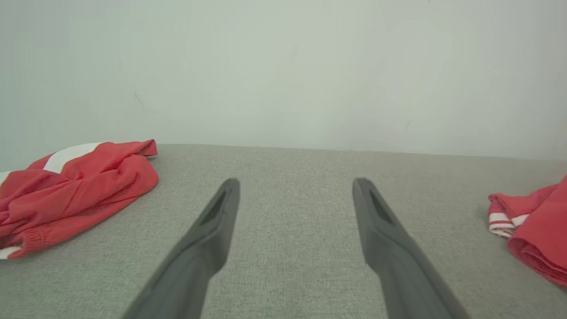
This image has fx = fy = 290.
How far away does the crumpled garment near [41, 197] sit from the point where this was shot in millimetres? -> roughly 261 mm
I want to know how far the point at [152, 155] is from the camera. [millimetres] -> roughly 411 mm
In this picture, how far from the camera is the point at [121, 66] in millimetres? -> roughly 570 mm
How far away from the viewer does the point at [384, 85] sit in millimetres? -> roughly 583 mm
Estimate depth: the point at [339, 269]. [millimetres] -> roughly 236 mm
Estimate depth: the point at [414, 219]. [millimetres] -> roughly 293 mm
